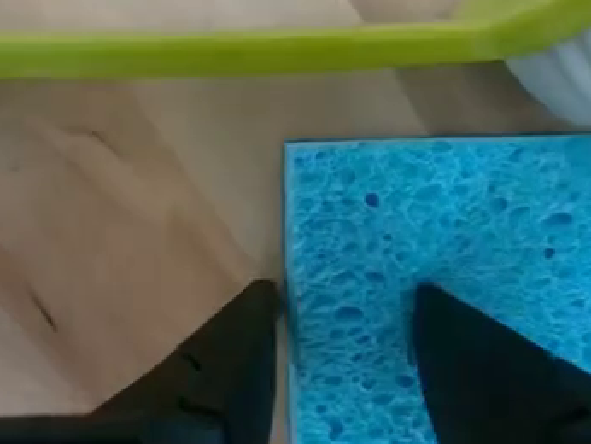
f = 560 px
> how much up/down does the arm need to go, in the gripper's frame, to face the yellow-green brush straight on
up: 4.9 centimetres
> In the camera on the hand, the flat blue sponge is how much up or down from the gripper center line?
up: 0.7 centimetres
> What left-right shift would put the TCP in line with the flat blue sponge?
right: 4.2 centimetres
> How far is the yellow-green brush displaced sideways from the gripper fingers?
left: 2.9 centimetres
